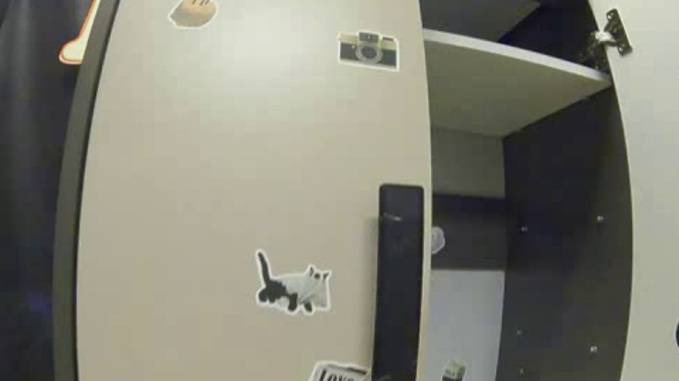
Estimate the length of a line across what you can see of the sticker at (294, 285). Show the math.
Actual span ≈ 4.7 cm
Edges: (259, 277), (329, 293)
Apparent span = √((329 - 259)² + (293 - 277)²) = 72 px
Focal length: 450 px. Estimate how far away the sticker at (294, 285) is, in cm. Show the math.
Distance = focal length × actual span / apparent span = 450 × 4.7 / 72 = 29.4 cm
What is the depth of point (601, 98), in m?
0.371
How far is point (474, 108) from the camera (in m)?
0.495
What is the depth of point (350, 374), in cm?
29.8
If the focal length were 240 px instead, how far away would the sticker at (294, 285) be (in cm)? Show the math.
Distance = focal length × actual span / apparent span = 240 × 4.7 / 72 = 15.7 cm
